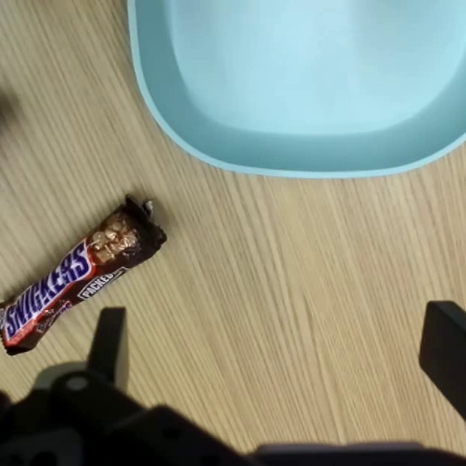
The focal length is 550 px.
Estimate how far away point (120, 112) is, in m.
0.30
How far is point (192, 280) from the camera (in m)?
0.35
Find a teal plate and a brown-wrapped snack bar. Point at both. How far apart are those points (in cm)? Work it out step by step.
Teal plate: pixel (315, 88), depth ≈ 29.1 cm
Brown-wrapped snack bar: pixel (125, 241), depth ≈ 31.1 cm
Gap across the image ≈ 13.0 cm
Depth gap = 31.1 - 29.1 = 2.0 cm
Total distance = √(gap across the image² + depth gap²) = √(13.0² + 2.0²) = 13.2 cm
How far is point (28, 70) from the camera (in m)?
0.29
